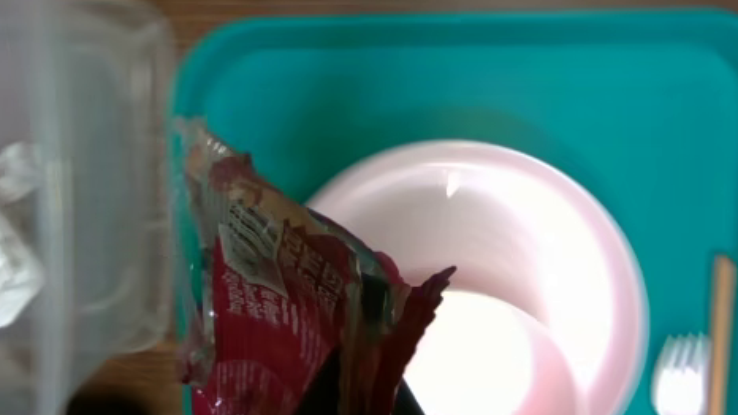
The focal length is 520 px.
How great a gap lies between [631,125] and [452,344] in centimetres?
14.4

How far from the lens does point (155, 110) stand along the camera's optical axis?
10.58 inches

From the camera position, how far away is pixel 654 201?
0.263m

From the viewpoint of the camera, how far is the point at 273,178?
0.895 feet

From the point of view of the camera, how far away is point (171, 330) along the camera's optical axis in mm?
291

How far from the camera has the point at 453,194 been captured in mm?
257

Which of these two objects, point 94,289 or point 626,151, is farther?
point 94,289

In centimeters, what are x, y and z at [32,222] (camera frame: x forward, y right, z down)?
(27.7, -18.4, 0.8)

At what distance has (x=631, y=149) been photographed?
0.259m

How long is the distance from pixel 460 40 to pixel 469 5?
1.9 centimetres

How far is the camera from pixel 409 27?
0.820 feet

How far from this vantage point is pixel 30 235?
10.82 inches

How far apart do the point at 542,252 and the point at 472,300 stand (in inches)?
1.68

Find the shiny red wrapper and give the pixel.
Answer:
[281,317]

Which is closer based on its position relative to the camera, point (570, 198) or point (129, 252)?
point (570, 198)

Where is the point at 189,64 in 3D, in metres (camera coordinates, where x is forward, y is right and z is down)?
(0.253, -0.090, -0.072)

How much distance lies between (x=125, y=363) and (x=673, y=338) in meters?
0.304
